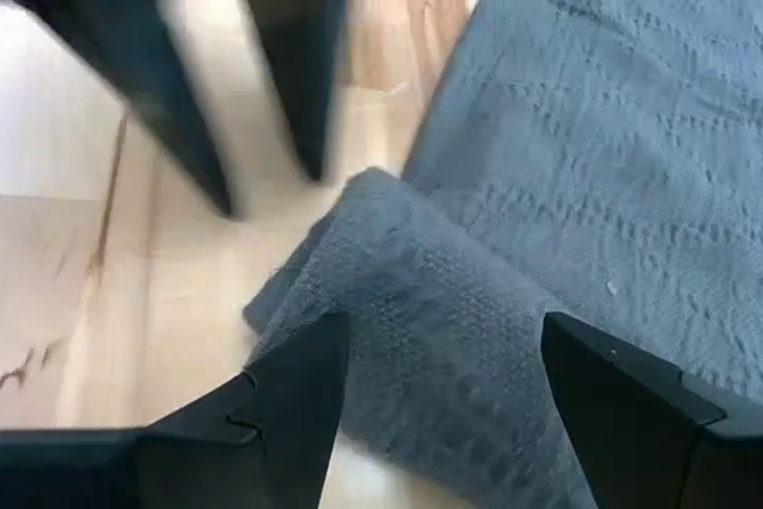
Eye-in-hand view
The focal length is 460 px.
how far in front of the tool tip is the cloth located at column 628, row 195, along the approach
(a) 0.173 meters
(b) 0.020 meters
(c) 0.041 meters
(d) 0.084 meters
d
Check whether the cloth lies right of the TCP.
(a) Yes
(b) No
a
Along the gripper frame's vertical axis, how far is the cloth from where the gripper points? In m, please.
Up: 0.014 meters
